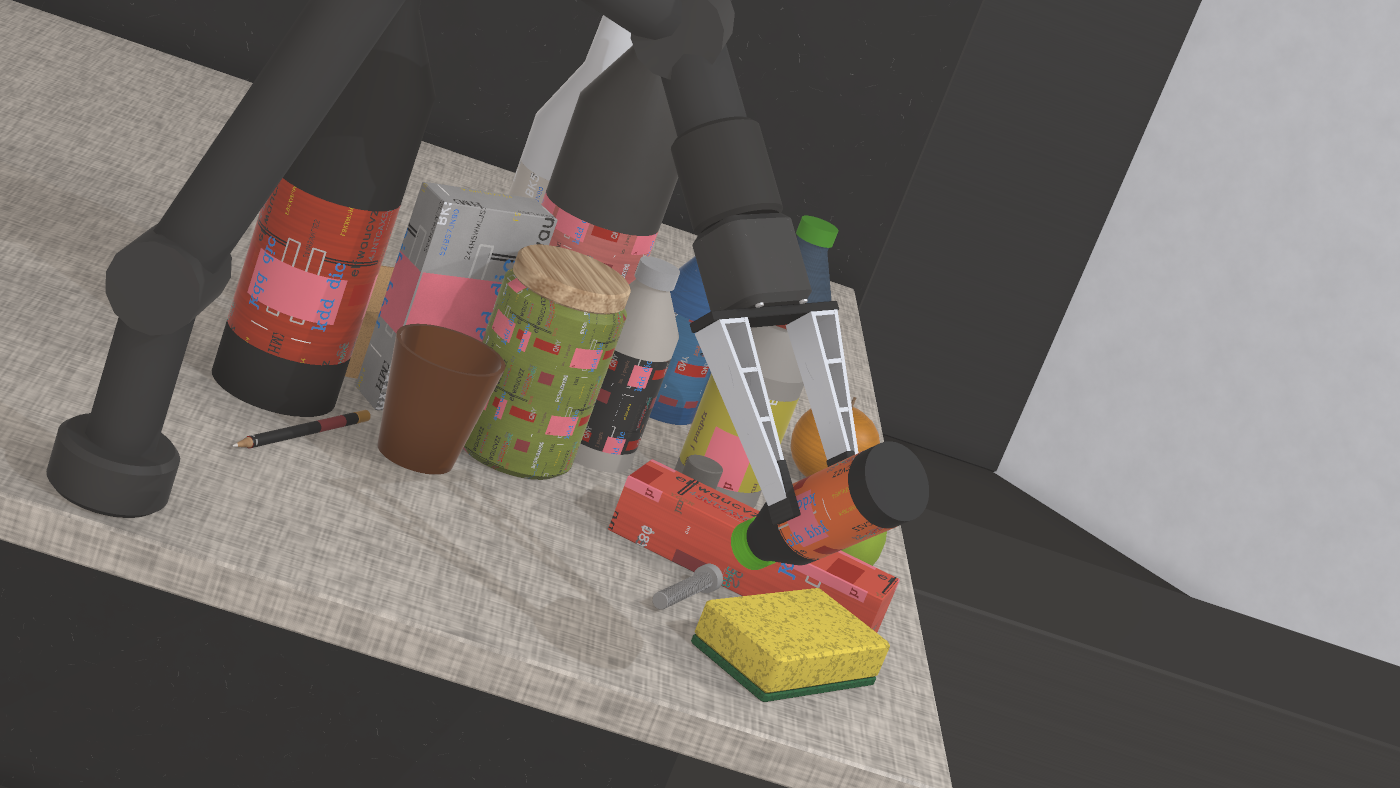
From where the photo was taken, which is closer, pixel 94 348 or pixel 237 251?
pixel 94 348

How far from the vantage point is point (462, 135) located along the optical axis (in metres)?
2.32

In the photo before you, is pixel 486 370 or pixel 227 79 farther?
pixel 227 79

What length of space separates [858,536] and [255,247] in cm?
49.5

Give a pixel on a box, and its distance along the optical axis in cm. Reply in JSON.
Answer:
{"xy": [703, 534], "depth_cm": 161.8}

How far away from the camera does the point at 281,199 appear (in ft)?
5.20

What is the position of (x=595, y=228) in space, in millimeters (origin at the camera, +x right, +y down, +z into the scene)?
(-75, -119, 1730)

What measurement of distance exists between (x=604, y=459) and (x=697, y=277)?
0.18 m

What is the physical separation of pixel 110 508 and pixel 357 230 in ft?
0.91

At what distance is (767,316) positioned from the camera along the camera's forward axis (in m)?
1.40

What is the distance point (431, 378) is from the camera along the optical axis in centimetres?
158.5

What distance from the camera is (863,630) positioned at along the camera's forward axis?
1558 millimetres

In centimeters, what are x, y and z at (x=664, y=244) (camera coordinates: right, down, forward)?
(-3.4, -14.3, 229.0)

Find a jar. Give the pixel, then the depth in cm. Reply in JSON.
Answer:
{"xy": [548, 359], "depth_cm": 163.2}

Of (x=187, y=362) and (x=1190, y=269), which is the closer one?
(x=187, y=362)

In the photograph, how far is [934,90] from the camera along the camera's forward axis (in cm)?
230.4

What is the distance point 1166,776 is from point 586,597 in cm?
194.0

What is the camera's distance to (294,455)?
1575 millimetres

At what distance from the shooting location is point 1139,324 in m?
4.39
